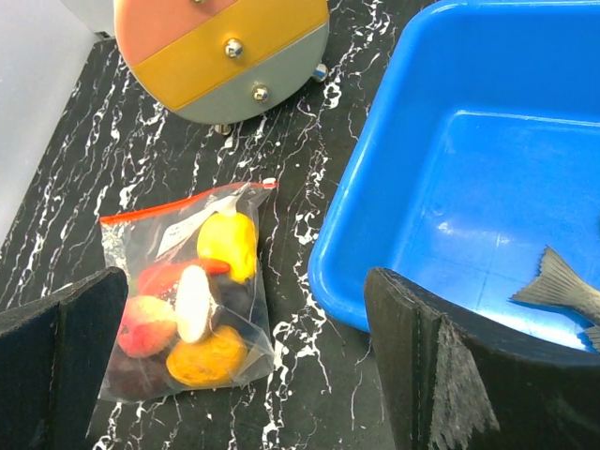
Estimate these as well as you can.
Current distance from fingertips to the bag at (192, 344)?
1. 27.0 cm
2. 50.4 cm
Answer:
1.
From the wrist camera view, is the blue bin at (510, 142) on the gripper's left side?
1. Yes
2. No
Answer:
2.
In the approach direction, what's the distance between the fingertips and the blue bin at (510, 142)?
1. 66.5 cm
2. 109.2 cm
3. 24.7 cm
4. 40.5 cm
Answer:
3.
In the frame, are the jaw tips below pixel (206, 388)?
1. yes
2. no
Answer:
2.
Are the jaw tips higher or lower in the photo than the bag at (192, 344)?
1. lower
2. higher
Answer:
2.
